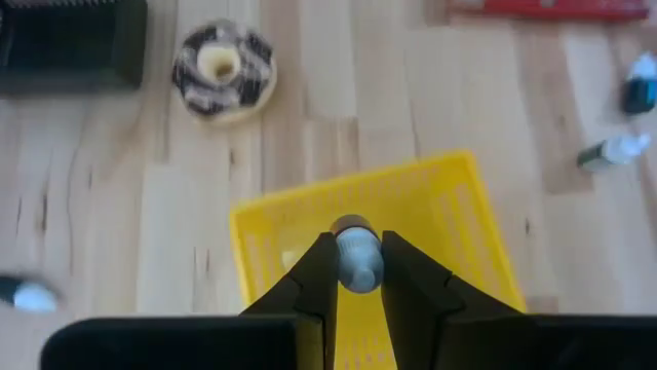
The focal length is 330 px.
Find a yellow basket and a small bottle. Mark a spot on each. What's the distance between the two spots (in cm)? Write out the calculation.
Yellow basket: pixel (421, 199), depth ≈ 24.9 cm
Small bottle: pixel (619, 149), depth ≈ 23.1 cm
Difference in the image plane ≈ 14.0 cm
Depth difference = 24.9 - 23.1 = 1.8 cm
Straight-line distance = √(difference in the image plane² + depth difference²) = √(14.0² + 1.8²) = 14.1 cm
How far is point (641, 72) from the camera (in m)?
0.259
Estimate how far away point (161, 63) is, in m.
0.288
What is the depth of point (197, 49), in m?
0.255
